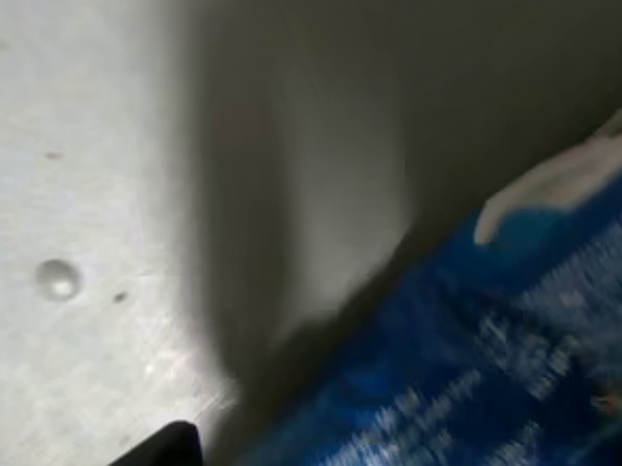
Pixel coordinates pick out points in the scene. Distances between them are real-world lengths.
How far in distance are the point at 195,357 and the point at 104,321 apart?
0.049 ft

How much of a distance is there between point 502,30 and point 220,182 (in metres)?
0.045

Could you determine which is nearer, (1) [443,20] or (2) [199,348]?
(1) [443,20]

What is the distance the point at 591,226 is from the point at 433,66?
30mm

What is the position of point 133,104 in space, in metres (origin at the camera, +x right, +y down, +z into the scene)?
(-0.024, -0.018, 0.100)

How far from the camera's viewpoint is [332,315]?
0.347 ft

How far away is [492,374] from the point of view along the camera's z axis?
0.085 meters

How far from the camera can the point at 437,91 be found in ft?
0.306

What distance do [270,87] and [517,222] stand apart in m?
0.039

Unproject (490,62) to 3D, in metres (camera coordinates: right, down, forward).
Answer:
(0.025, -0.024, 0.091)

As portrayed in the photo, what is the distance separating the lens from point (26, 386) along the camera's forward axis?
117 mm

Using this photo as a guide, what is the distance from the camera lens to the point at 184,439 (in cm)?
9.8

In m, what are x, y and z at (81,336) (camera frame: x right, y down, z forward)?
(-0.035, 0.016, 0.113)

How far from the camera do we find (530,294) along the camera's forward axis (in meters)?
0.085

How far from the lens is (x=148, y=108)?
10.0 centimetres

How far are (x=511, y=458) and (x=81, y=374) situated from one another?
69 mm

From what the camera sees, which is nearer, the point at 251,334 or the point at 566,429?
the point at 566,429

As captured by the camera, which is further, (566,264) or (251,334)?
(251,334)

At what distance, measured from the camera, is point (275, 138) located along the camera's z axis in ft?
0.323

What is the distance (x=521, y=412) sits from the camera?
83 millimetres

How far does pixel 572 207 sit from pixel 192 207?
54 mm
